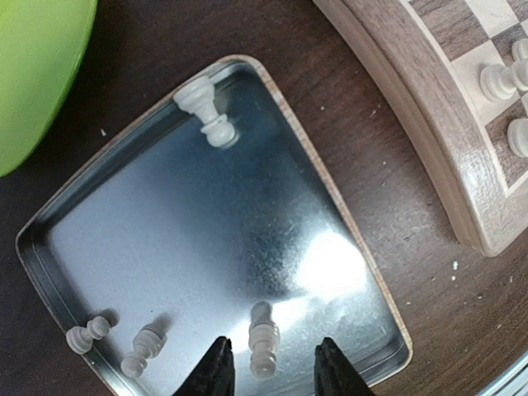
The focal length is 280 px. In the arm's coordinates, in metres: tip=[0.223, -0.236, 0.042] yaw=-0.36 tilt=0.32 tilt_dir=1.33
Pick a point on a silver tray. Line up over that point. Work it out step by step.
Silver tray: at (175, 231)
Where the gripper would land: (277, 310)
Gap right in the picture ≈ -0.046 m
Gap up in the picture ≈ 0.038 m
Picture right, in the arm's axes = (cos(yaw), sin(yaw)) = (cos(-0.36), sin(-0.36)) = (0.936, -0.352)
Picture up, in the arm's axes = (-sin(yaw), cos(yaw)) = (0.352, 0.936)
Move = gap right × picture right + gap up × picture up = -0.046 × (0.936, -0.352) + 0.038 × (0.352, 0.936) = (-0.030, 0.052) m
Target = tip + move = (0.223, -0.236) + (-0.030, 0.052) = (0.193, -0.184) m
Distance to move = √((-0.030)² + 0.052²) = 0.060 m
Already lined up (within 0.02 m)? 0.060 ≥ 0.02, so no
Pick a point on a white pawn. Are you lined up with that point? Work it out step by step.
White pawn: at (79, 337)
Where the gripper would land: (277, 310)
Gap right in the picture ≈ -0.110 m
Gap up in the picture ≈ -0.024 m
Picture right, in the arm's axes = (cos(yaw), sin(yaw)) = (cos(-0.36), sin(-0.36)) = (0.936, -0.352)
Picture up, in the arm's axes = (-sin(yaw), cos(yaw)) = (0.352, 0.936)
Move = gap right × picture right + gap up × picture up = -0.110 × (0.936, -0.352) + (-0.024) × (0.352, 0.936) = (-0.111, 0.016) m
Target = tip + move = (0.223, -0.236) + (-0.111, 0.016) = (0.112, -0.220) m
Distance to move = √((-0.111)² + 0.016²) = 0.112 m
Lined up (within 0.02 m)? 0.112 ≥ 0.02, so no
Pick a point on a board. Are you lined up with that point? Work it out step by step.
Board: at (426, 49)
Where the gripper would land: (277, 310)
Gap right in the picture ≈ 0.058 m
Gap up in the picture ≈ 0.113 m
Picture right, in the arm's axes = (cos(yaw), sin(yaw)) = (cos(-0.36), sin(-0.36)) = (0.936, -0.352)
Picture up, in the arm's axes = (-sin(yaw), cos(yaw)) = (0.352, 0.936)
Move = gap right × picture right + gap up × picture up = 0.058 × (0.936, -0.352) + 0.113 × (0.352, 0.936) = (0.094, 0.085) m
Target = tip + move = (0.223, -0.236) + (0.094, 0.085) = (0.317, -0.151) m
Distance to move = √(0.094² + 0.085²) = 0.127 m
Lined up (within 0.02 m)? 0.127 ≥ 0.02, so no
